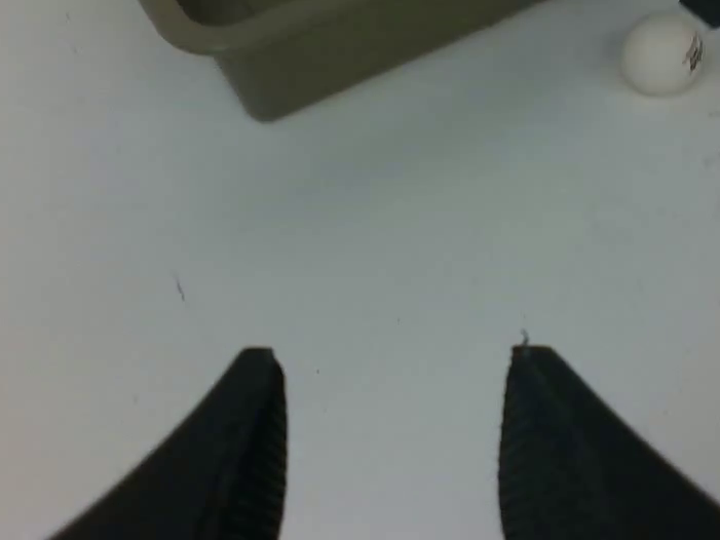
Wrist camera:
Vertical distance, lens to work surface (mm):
364
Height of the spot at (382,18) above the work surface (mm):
57
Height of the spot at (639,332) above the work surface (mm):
0
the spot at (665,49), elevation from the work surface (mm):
26
